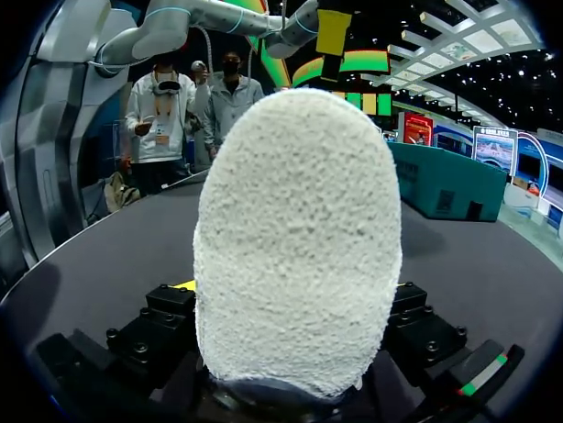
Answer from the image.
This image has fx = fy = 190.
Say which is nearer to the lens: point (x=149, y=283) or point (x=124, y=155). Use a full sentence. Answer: In the comparison between point (x=149, y=283) and point (x=124, y=155), the closer to the camera is point (x=149, y=283).
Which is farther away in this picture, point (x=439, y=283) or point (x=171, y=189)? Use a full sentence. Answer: Between point (x=439, y=283) and point (x=171, y=189), the object deeper in the scene is point (x=171, y=189).
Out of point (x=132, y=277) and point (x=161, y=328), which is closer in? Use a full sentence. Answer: Checking point (x=132, y=277) against point (x=161, y=328), the one with less depth is point (x=161, y=328).
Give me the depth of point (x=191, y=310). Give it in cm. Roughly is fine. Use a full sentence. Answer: The estimated depth of point (x=191, y=310) from the camera is 7 centimetres.
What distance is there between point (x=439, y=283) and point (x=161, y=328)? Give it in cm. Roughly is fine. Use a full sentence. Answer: The real-world distance between point (x=439, y=283) and point (x=161, y=328) is approximately 23 centimetres.
